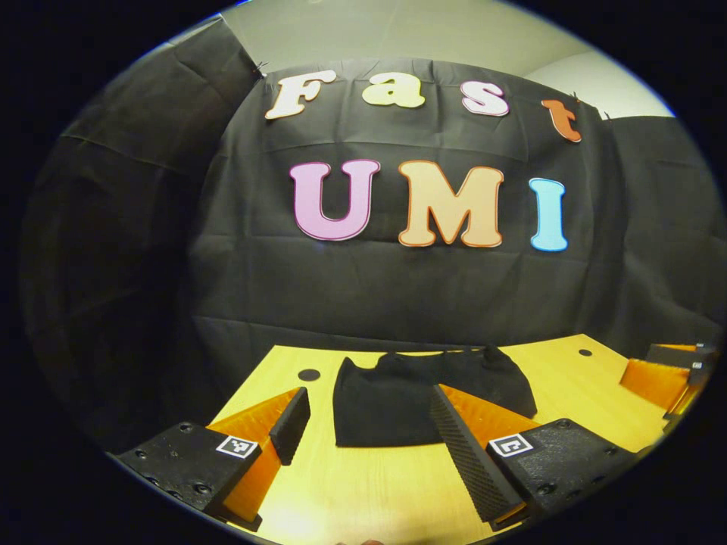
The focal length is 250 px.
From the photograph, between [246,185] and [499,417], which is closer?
[499,417]

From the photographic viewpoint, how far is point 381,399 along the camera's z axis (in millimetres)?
415

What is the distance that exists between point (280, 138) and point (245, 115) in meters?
0.27

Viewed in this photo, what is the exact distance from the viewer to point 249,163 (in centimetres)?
76.5

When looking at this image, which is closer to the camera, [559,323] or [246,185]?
[559,323]

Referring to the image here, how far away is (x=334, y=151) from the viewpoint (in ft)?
2.39

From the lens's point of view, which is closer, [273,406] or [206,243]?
[273,406]

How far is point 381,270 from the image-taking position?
0.76 m

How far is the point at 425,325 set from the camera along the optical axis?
2.520 feet

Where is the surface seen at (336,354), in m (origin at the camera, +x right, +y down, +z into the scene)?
(-0.074, 0.250, 0.608)

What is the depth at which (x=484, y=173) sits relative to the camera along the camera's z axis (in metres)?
0.64

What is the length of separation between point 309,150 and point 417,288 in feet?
2.18

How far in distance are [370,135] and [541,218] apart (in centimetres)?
66.4

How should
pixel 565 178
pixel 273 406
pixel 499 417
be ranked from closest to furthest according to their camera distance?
1. pixel 499 417
2. pixel 273 406
3. pixel 565 178

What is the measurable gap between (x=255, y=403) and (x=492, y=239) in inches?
31.45

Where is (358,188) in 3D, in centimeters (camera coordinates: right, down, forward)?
(-1.7, -30.5, 73.0)

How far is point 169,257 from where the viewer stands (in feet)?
1.91

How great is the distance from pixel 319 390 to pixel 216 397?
725 millimetres

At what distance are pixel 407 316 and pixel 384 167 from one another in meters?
0.56

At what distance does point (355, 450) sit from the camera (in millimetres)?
268

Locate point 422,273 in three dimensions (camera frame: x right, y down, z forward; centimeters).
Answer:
(18.7, 0.4, 74.2)

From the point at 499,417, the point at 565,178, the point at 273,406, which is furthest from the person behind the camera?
the point at 565,178

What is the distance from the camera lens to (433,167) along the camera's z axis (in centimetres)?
67.0
